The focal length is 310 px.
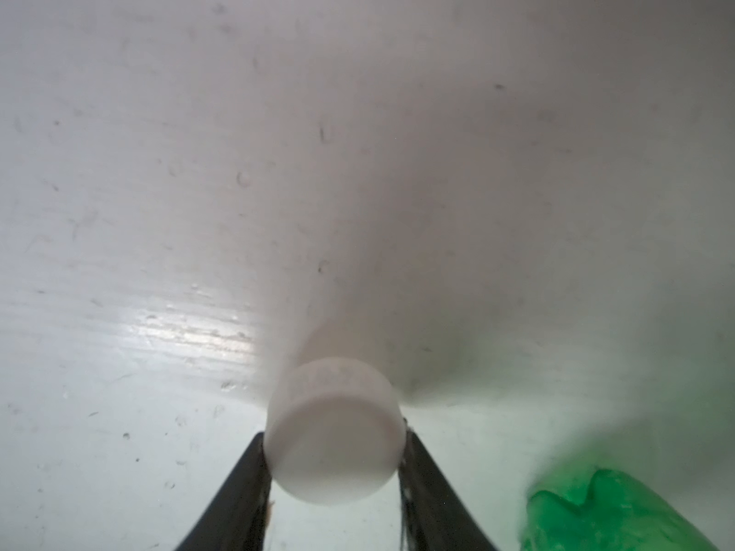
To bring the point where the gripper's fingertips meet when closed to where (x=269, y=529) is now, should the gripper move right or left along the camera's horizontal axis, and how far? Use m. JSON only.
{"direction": "left", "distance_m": 0.030}

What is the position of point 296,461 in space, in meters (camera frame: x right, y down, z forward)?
(-0.019, 0.045, 0.079)

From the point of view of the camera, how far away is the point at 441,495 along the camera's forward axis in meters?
0.072

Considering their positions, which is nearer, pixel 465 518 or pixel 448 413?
pixel 465 518

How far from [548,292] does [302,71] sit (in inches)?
3.61

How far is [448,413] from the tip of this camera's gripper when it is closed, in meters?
0.042

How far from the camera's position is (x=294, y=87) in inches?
2.87

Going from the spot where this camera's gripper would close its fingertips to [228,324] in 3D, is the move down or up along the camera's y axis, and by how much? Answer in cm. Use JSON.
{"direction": "up", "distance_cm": 3.6}

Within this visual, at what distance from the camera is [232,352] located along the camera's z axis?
0.093 metres

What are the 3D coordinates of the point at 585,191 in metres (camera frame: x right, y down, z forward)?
(0.059, -0.022, 0.092)

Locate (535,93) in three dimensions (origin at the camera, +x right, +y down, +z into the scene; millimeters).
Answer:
(42, -43, 82)

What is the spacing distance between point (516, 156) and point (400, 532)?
13.9cm

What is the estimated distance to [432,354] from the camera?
0.341 feet

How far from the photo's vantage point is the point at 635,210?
9.6cm

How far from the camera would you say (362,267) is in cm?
9.1

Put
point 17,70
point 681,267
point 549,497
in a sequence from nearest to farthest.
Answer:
1. point 17,70
2. point 681,267
3. point 549,497

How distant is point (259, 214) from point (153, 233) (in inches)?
1.14

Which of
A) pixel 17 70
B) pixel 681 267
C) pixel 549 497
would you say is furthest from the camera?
pixel 549 497

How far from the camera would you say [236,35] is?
67 mm

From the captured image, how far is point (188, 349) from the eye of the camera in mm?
91

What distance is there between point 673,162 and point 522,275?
4.7 cm

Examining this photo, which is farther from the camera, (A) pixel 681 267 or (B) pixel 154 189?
(A) pixel 681 267

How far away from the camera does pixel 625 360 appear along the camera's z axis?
0.375 feet

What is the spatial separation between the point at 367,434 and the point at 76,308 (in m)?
0.089

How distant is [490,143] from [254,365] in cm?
9.1

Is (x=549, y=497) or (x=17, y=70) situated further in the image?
(x=549, y=497)

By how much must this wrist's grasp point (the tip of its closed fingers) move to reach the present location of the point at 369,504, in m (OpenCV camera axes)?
(0.010, 0.035, 0.029)
